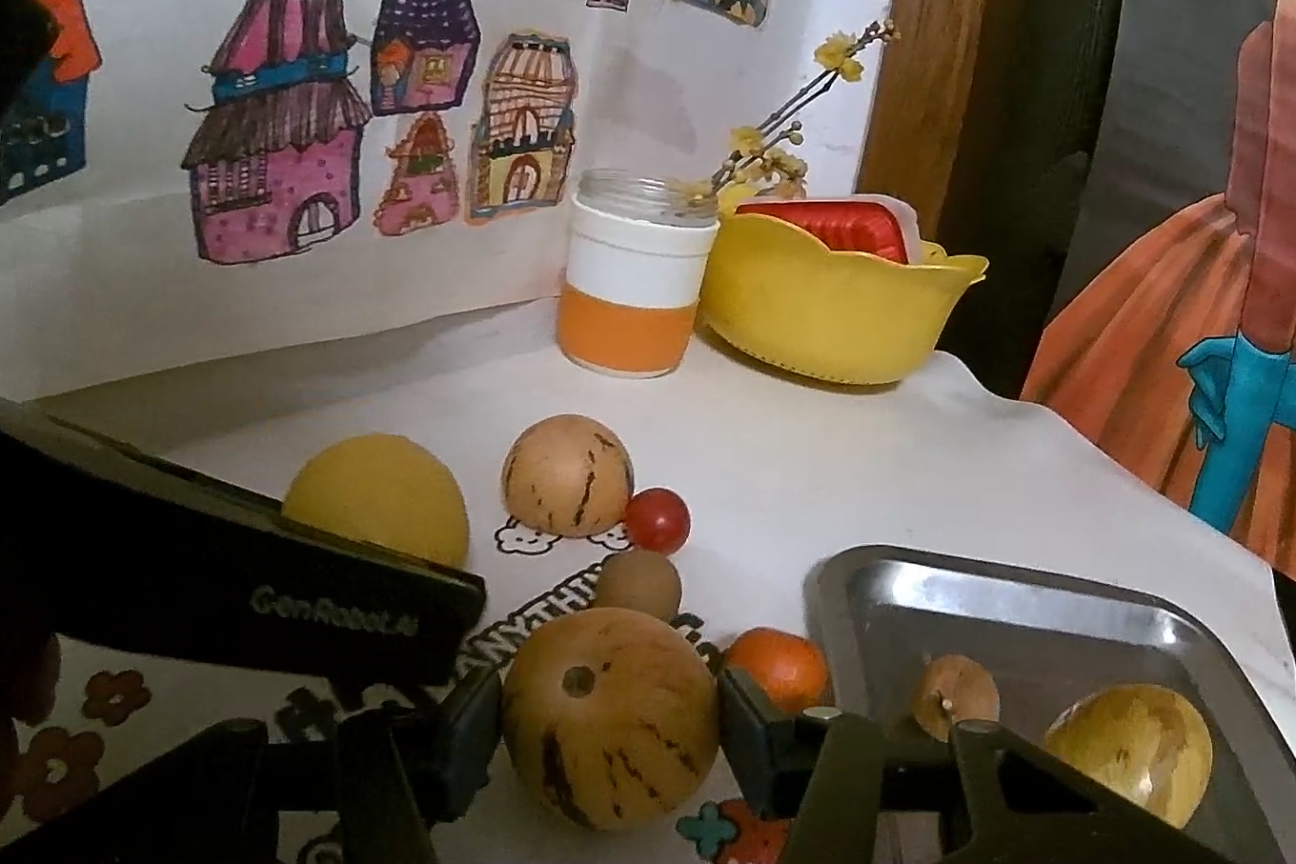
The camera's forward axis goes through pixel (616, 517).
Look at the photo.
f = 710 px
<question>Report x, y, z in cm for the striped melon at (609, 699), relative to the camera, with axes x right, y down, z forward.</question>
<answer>[0.0, 3.4, 12.8]</answer>
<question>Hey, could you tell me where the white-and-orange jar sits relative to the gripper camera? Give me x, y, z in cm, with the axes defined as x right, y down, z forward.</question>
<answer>[1.7, -14.0, 35.2]</answer>
